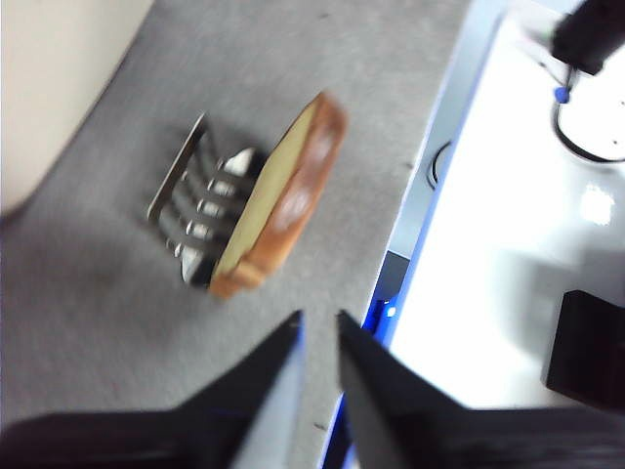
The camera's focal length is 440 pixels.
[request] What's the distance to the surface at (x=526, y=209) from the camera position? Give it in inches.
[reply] 15.5 in
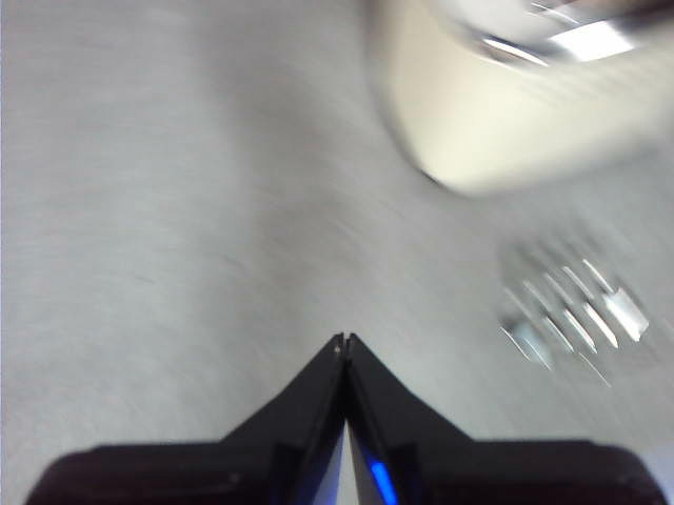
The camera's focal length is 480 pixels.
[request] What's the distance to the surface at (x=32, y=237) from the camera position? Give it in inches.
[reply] 16.2 in
